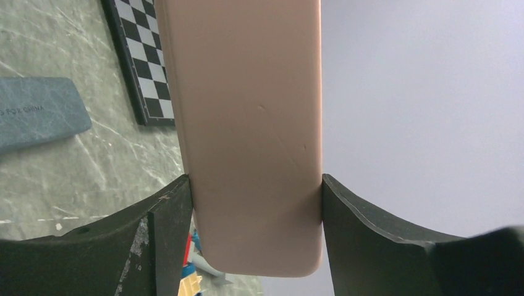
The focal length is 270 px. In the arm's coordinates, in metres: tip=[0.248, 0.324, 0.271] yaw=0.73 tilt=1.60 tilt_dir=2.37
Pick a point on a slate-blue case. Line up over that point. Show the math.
Slate-blue case: at (38, 113)
Spot straight below the gripper: left of the picture
Gap right in the picture ≈ -0.058 m (as if seen from straight overhead; perspective puts the point's pixel right of the landing spot)
Gap up in the picture ≈ 0.121 m
Picture right, in the arm's axes = (cos(yaw), sin(yaw)) = (cos(0.73), sin(0.73)) = (0.745, 0.667)
Picture up, in the arm's axes = (-sin(yaw), cos(yaw)) = (-0.667, 0.745)
Move = gap right × picture right + gap up × picture up = -0.058 × (0.745, 0.667) + 0.121 × (-0.667, 0.745) = (-0.124, 0.051) m
New position = tip + move = (0.248, 0.324) + (-0.124, 0.051) = (0.124, 0.375) m
Length of the move = √((-0.124)² + 0.051²) = 0.134 m
Lined up before moving (within 0.02 m)? 0.134 ≥ 0.02, so no
